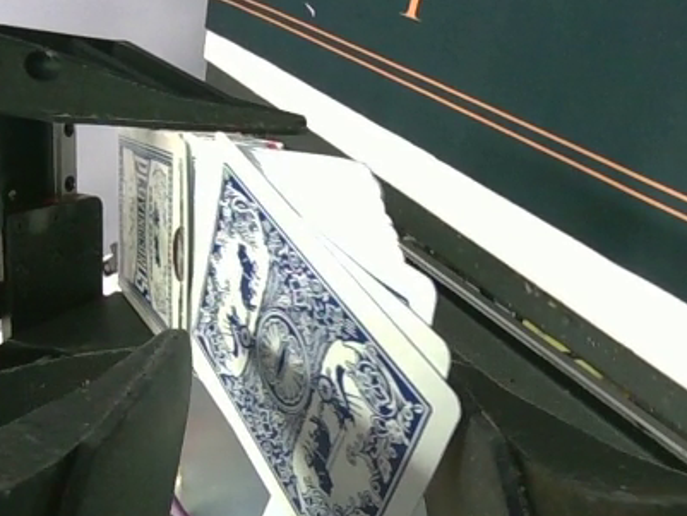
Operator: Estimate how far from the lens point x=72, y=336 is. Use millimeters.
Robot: 210 millimeters
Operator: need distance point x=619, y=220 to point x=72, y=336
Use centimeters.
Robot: 23.8 centimeters
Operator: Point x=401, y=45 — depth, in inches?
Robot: 16.3 inches
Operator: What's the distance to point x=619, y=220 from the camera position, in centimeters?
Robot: 31.1 centimeters
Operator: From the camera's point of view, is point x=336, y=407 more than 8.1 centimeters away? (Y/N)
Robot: Y
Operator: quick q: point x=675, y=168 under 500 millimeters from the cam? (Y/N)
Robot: Y
